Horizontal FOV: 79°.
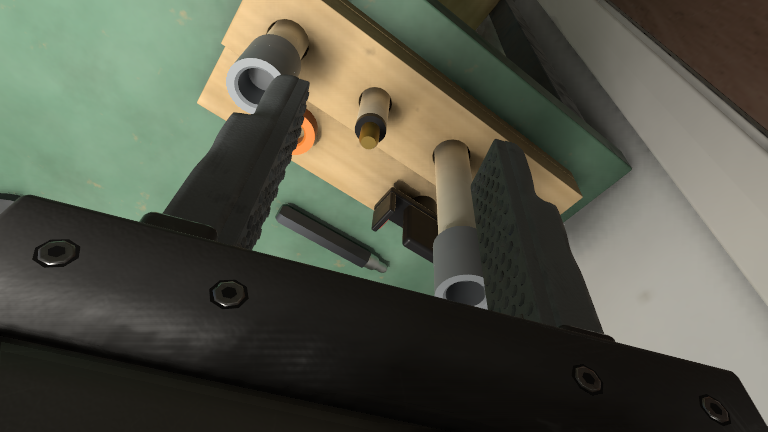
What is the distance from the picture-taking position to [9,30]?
0.348 m

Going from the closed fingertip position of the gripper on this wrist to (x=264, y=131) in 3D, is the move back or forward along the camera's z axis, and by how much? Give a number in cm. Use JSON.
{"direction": "back", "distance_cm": 3.9}

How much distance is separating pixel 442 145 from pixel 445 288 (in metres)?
0.137

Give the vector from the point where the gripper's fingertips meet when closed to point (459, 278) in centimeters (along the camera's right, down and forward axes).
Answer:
(3.4, 5.7, 8.4)

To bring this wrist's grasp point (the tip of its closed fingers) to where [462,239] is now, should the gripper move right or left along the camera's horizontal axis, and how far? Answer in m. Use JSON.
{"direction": "right", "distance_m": 0.039}

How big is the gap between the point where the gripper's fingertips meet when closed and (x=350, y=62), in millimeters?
180

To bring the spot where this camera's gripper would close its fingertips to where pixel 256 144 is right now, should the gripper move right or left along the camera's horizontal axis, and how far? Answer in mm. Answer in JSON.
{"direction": "left", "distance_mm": 33}

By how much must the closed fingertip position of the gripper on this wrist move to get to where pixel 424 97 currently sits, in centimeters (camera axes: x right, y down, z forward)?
(2.4, -5.6, 17.3)

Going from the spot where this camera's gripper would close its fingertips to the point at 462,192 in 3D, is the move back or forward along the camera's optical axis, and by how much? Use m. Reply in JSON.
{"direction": "forward", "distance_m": 0.143}

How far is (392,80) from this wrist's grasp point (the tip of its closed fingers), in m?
0.179

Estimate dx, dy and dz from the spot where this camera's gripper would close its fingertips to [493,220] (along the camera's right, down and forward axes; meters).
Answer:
(0.027, 0.027, -0.021)

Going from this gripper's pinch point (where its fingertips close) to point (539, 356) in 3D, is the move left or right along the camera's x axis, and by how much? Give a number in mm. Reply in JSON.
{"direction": "right", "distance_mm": 18}

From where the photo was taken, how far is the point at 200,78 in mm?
363

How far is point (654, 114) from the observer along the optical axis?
38.3 cm

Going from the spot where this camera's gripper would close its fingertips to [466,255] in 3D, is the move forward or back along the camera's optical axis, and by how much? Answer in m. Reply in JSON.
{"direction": "forward", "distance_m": 0.093}

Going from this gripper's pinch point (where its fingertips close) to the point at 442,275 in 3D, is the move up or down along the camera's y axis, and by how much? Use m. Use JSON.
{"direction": "down", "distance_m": 0.056}

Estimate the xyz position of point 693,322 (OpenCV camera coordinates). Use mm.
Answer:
(188, 65, 286)

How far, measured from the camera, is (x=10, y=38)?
35.2cm
